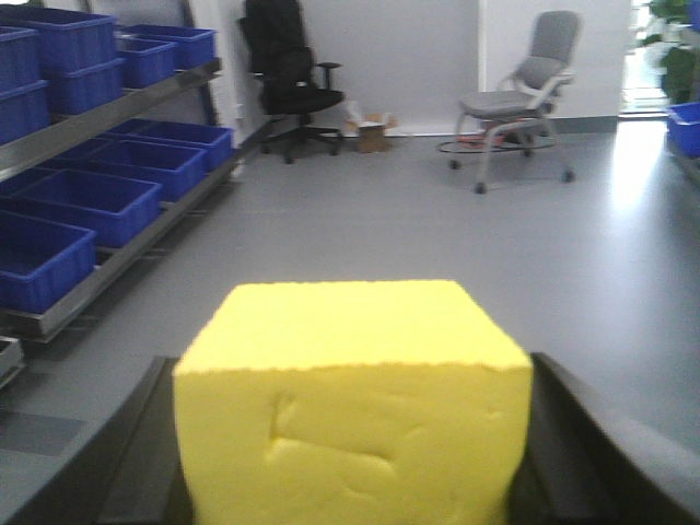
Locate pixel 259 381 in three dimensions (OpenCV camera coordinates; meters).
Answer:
(-0.012, 0.020, 0.078)

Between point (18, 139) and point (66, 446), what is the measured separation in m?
0.924

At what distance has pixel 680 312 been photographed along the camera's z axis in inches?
69.18

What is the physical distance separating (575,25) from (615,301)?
1.504m

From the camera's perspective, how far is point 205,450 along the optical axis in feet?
0.267

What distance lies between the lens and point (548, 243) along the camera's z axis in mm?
2275

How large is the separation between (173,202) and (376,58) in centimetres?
187.1

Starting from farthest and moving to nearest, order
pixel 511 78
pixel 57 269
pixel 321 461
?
pixel 511 78 > pixel 57 269 > pixel 321 461

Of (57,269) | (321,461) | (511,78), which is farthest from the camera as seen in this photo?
(511,78)

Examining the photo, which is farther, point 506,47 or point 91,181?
point 506,47

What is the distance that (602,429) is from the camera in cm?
8.2

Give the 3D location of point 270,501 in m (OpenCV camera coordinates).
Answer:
(-0.012, 0.039, 0.084)

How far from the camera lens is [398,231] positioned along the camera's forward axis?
2.548 metres

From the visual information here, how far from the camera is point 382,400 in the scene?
0.079 meters

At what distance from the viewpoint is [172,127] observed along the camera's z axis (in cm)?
317.7

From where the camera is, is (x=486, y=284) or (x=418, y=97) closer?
(x=486, y=284)

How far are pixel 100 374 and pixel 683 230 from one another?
228.8cm

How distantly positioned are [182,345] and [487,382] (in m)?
1.953

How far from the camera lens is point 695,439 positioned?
1306 millimetres

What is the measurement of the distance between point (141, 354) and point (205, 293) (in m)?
0.405

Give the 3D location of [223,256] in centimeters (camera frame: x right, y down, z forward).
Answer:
(-56.9, 5.7, 252.3)

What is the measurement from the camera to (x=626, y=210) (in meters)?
2.463

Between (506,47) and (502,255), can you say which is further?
(506,47)
